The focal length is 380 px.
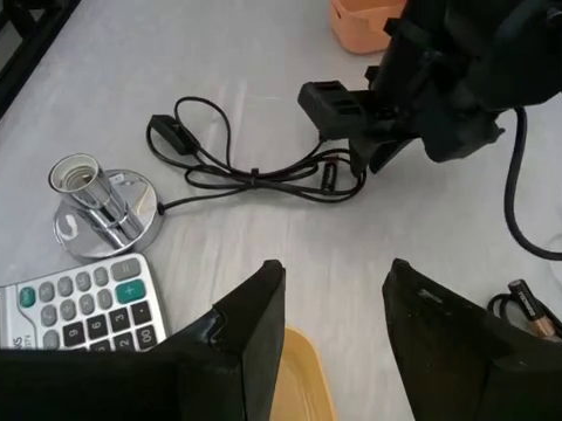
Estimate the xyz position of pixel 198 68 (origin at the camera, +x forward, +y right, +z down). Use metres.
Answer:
(0.491, -0.106, -0.183)

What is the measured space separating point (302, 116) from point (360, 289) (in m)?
0.215

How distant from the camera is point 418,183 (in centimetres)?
39.0

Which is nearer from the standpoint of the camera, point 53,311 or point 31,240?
point 53,311

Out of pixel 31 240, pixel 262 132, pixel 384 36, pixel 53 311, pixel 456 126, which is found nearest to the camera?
pixel 456 126

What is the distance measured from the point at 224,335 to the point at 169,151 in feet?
1.253

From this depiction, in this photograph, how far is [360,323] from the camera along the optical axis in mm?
317

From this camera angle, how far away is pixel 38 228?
1.215 ft

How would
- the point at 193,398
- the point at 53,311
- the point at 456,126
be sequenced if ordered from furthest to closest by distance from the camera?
the point at 53,311 > the point at 456,126 > the point at 193,398

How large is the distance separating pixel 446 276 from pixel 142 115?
1.224ft

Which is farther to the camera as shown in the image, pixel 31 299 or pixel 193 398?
pixel 31 299

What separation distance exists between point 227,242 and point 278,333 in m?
0.275

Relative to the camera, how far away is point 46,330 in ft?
0.966

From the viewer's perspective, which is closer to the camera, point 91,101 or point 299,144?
point 299,144

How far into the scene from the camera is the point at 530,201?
1.230 feet

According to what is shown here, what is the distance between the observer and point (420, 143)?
418 millimetres

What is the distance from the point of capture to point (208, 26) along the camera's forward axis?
1.768ft

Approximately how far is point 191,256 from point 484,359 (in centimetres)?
31.8

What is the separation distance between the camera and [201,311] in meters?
0.325

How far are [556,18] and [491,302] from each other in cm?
22.5

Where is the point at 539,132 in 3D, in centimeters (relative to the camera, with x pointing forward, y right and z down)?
(42.4, 29.4, -8.9)

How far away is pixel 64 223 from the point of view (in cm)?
36.1

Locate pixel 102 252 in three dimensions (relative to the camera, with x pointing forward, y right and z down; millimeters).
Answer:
(349, -163, 38)
